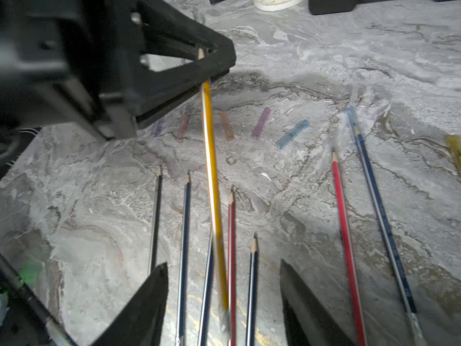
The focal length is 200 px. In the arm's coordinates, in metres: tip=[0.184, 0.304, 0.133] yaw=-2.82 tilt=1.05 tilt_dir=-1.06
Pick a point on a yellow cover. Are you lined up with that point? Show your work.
Yellow cover: at (457, 151)
Where the gripper would land if lowered vertically: (264, 287)
Offset right in the image ≈ 0.196 m
Offset up in the image ≈ 0.105 m
Image right, in the arm's axes = (cos(yaw), sin(yaw)) = (cos(-2.82), sin(-2.82)) = (-0.949, -0.316)
Image up, in the arm's axes = (-sin(yaw), cos(yaw)) = (0.316, -0.949)
Move = offset right × image right + offset up × image up = 0.196 × (-0.949, -0.316) + 0.105 × (0.316, -0.949) = (-0.153, -0.162) m
New position = tip + move = (0.184, 0.304) + (-0.153, -0.162) = (0.031, 0.142) m
Distance to move = √((-0.153)² + (-0.162)²) = 0.223 m
Lined up (within 0.02 m)? 0.223 ≥ 0.02, so no
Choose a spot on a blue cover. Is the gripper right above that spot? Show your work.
Blue cover: at (351, 114)
Where the gripper would land if lowered vertically: (264, 287)
Offset right in the image ≈ 0.121 m
Offset up in the image ≈ 0.168 m
Image right, in the arm's axes = (cos(yaw), sin(yaw)) = (cos(-2.82), sin(-2.82)) = (-0.949, -0.316)
Image up, in the arm's axes = (-sin(yaw), cos(yaw)) = (0.316, -0.949)
Move = offset right × image right + offset up × image up = 0.121 × (-0.949, -0.316) + 0.168 × (0.316, -0.949) = (-0.062, -0.198) m
New position = tip + move = (0.184, 0.304) + (-0.062, -0.198) = (0.122, 0.106) m
Distance to move = √((-0.062)² + (-0.198)²) = 0.207 m
Lined up (within 0.02 m)? 0.207 ≥ 0.02, so no
